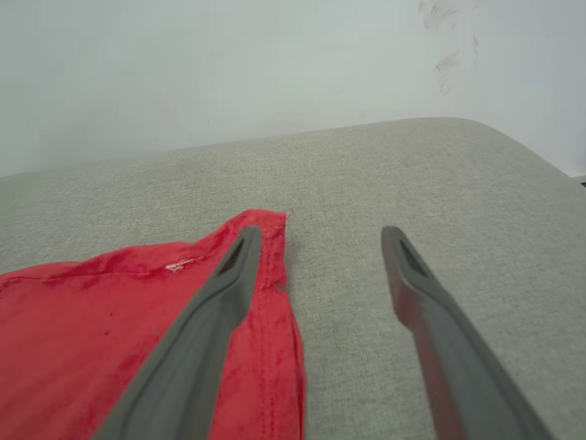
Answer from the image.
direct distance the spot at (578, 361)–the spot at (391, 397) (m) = 0.102
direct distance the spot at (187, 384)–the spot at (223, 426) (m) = 0.101
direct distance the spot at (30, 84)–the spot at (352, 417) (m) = 0.658
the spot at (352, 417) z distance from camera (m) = 0.139
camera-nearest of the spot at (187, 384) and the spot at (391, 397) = spot at (187, 384)
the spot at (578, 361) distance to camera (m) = 0.143
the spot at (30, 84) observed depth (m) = 0.503
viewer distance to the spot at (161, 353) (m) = 0.066
